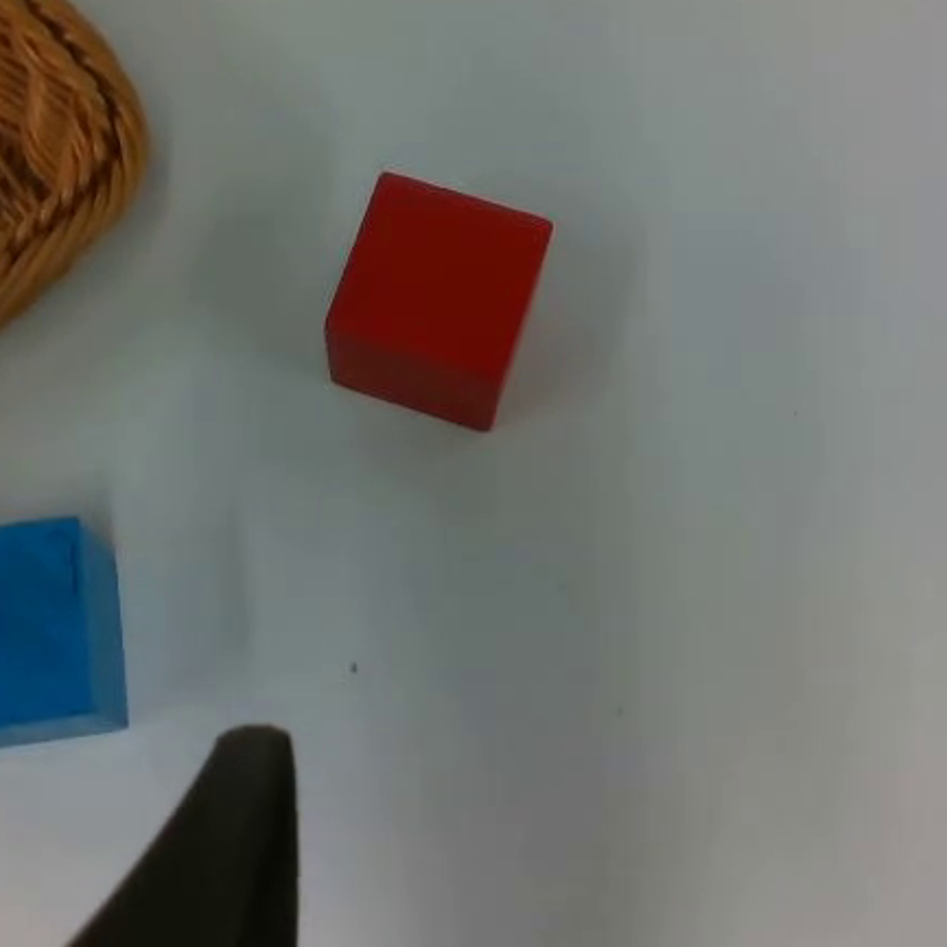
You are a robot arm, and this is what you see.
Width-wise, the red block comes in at 4.9 cm.
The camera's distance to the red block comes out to 35.2 cm.
